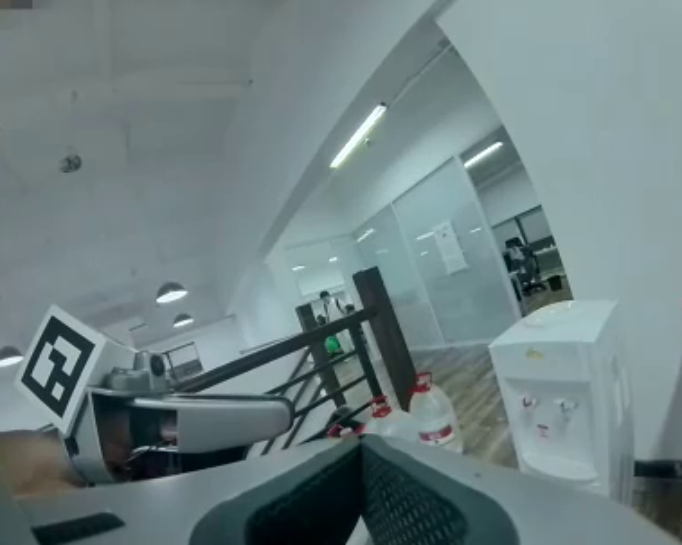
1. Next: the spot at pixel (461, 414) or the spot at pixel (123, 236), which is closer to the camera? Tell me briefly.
The spot at pixel (461, 414), by the look of it.
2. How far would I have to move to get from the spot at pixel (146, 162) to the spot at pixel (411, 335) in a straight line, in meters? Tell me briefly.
Somewhere around 4.39 meters.
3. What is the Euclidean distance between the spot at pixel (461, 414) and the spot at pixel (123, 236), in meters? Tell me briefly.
Looks like 4.94 meters.
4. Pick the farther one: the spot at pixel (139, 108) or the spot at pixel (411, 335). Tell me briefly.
Farther: the spot at pixel (411, 335)
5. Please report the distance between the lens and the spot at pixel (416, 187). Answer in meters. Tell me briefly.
Maybe 3.55 meters.
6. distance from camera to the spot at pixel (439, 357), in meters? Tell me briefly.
The spot at pixel (439, 357) sits about 3.41 meters away.
